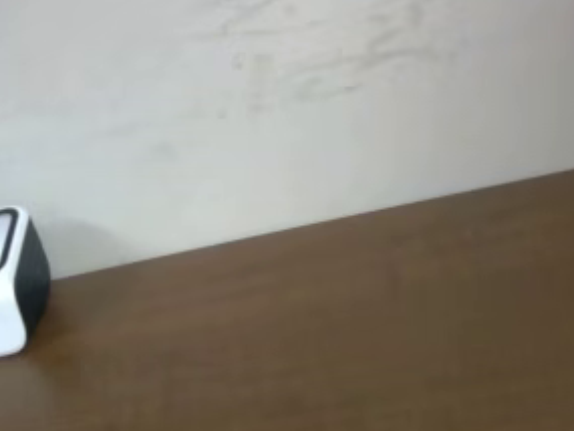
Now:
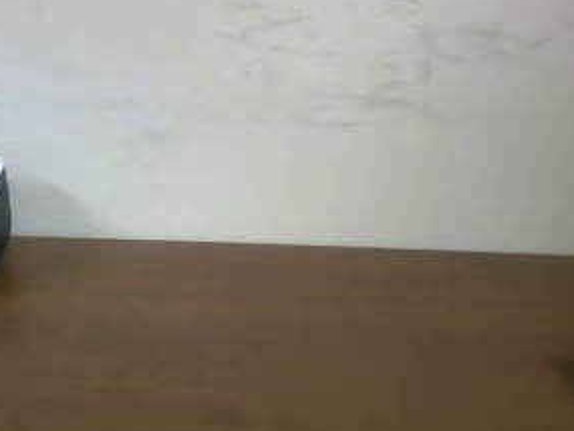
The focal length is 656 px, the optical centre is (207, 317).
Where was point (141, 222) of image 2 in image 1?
[172, 236]
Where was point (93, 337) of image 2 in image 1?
[147, 358]
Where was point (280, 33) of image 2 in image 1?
[260, 17]
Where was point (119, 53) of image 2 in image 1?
[110, 80]
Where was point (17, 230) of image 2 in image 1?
[56, 274]
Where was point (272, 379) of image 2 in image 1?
[328, 360]
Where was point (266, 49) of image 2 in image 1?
[250, 37]
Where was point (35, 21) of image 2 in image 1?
[25, 72]
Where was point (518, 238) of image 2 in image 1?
[556, 156]
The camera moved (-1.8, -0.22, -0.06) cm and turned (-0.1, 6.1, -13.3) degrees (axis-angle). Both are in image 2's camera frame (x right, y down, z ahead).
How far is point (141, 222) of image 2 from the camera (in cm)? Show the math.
In image 1: (172, 236)
Lens distortion: small
Corrected for the turn = (172, 236) rotated by (0.1, -6.1, 13.3) degrees = (122, 220)
Disparity in x = 122 − 141 = -19 px
Pixels from centre = 122 − 207 = -85 px
Depth = (focal length × move right − pixels from centre × move ahead) / disparity = (656 × (-1.8) − (-85) × (-0.06)) / (-19) = (-1180.8 − 5.1) / (-19) = -1185.9 / (-19) = 62.4 cm
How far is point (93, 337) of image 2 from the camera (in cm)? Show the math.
In image 1: (147, 358)
Lens distortion: small
Corrected for the turn = (147, 358) rotated by (0.1, -6.1, 13.3) degrees = (68, 334)
Disparity in x = 68 − 93 = -25 px
Pixels from centre = 68 − 207 = -139 px
Depth = (focal length × move right − pixels from centre × move ahead) / disparity = (656 × (-1.8) − (-139) × (-0.06)) / (-25) = (-1180.8 − 8.34) / (-25) = -1189.14 / (-25) = 47.6 cm
